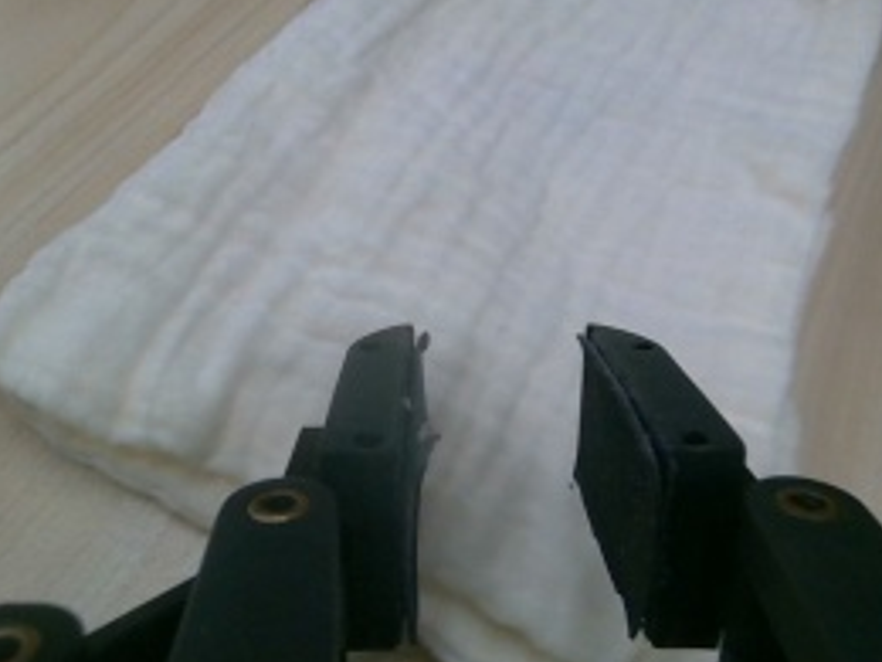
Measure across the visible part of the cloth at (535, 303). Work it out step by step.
True size ≈ 15.3 cm
Edges: (95, 211), (793, 357)
Size in pixels = sqrt((793 - 95)^2 + (357 - 211)^2) = 713 px
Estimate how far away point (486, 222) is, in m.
0.17
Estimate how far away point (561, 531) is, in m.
0.13
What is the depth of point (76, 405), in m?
0.13
